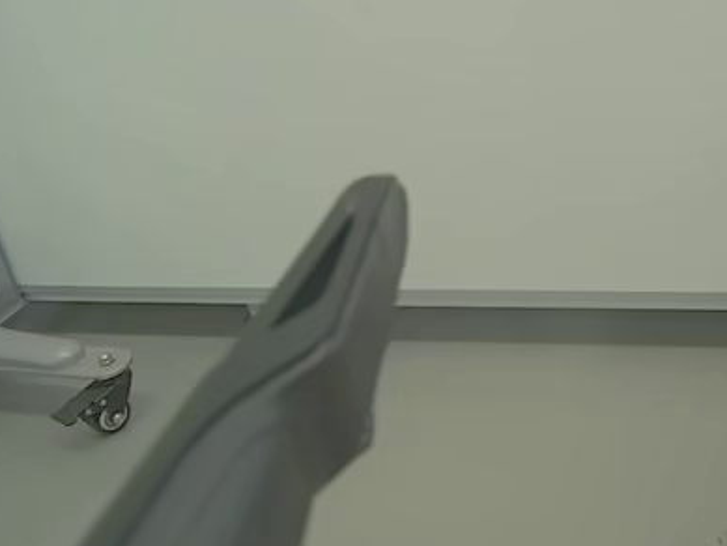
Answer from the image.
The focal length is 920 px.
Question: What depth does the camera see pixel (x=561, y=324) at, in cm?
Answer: About 102.5 centimetres.

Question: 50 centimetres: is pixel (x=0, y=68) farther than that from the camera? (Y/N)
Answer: Y.

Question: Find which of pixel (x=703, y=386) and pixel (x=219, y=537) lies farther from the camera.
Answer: Pixel (x=703, y=386).

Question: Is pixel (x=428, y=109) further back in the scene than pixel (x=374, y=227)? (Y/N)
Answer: Y.

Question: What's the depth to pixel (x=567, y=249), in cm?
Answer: About 91.6 centimetres.

